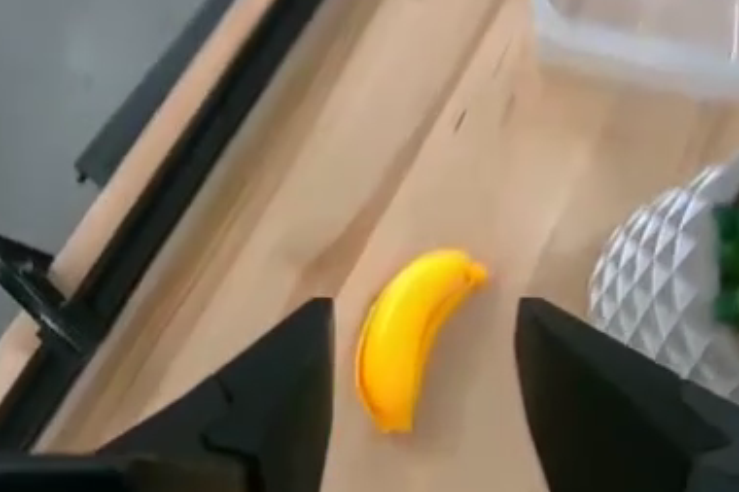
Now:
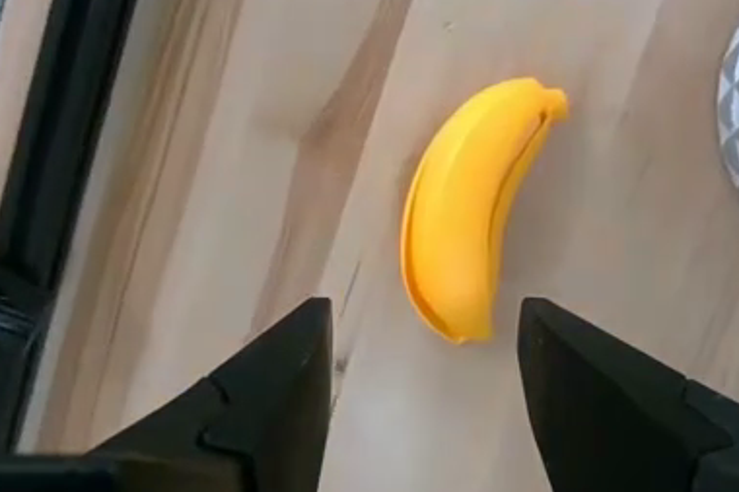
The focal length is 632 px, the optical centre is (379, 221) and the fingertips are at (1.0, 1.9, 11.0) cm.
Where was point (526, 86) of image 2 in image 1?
[457, 254]
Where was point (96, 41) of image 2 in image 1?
[188, 179]
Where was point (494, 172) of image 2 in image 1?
[428, 305]
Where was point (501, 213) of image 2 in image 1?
[428, 339]
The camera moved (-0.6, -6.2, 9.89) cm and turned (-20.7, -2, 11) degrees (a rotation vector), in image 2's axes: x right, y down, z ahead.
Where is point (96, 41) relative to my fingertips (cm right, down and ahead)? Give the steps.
In image 1: (188, 179)
Lens distortion: small
With the camera's turn undone = (188, 179) rotated by (20.7, 2, -11) degrees = (169, -24)
Shift in x = 169 - 96 = 73 px
Pixels from centre = 169 - 379 = -210 px
Depth = (focal length * move right - pixels from centre * move ahead) / shift = (632 * (-0.6) - (-210) * 9.89) / 73 = (-379.2 - (-2076.9)) / 73 = 1697.7 / 73 = 23.3 cm
Right of the camera = (x - centre x) * depth / focal length = (96 - 379) * 23.3 / 632 = -10.4 cm
Down from the camera = (y - centre y) * depth / focal length = (41 - 221) * 23.3 / 632 = -6.6 cm
From the fingertips = (right, down, depth) - fingertips = (-10.4, -6.6, 23.3) - (1.0, 1.9, 11.0) = (-11.4, -8.5, 12.3) cm
If I closed now, would that point be between the fingertips? no
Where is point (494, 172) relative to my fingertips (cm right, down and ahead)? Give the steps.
In image 1: (428, 305)
Lens distortion: small
With the camera's turn undone = (428, 305) rotated by (20.7, 2, -11) degrees = (445, 61)
Shift in y = 61 - 172 = -111 px
Pixels from centre = 61 - 221 = -160 px
Depth = (focal length * move down - pixels from centre * move ahead) / shift = (632 * (-6.2) - (-160) * 9.89) / (-111) = (-3918.4 - (-1582.4)) / (-111) = -2336 / (-111) = 21.0 cm
Right of the camera = (x - centre x) * depth / focal length = (494 - 379) * 21.0 / 632 = 3.8 cm
Down from the camera = (y - centre y) * depth / focal length = (172 - 221) * 21.0 / 632 = -1.6 cm
From the fingertips = (right, down, depth) - fingertips = (3.8, -1.6, 21.0) - (1.0, 1.9, 11.0) = (2.8, -3.5, 10.0) cm
If I closed now, would that point be between the fingertips? no
